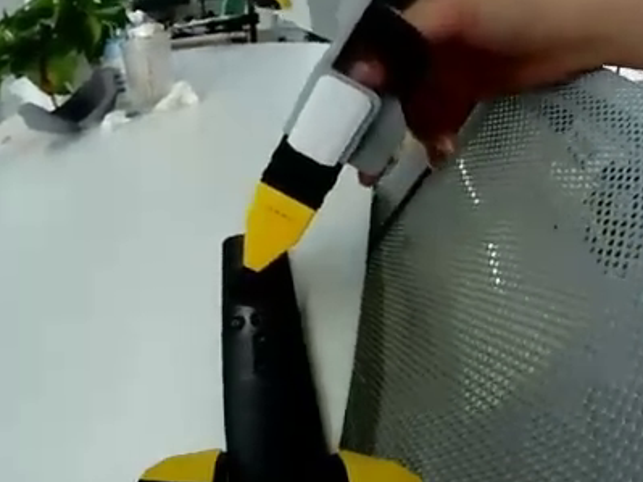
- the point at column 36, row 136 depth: 17.7 in
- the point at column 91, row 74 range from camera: 17.1 in
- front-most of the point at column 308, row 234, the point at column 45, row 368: The point at column 45, row 368
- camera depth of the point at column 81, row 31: 14.9 in
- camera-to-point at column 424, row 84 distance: 5.0 in
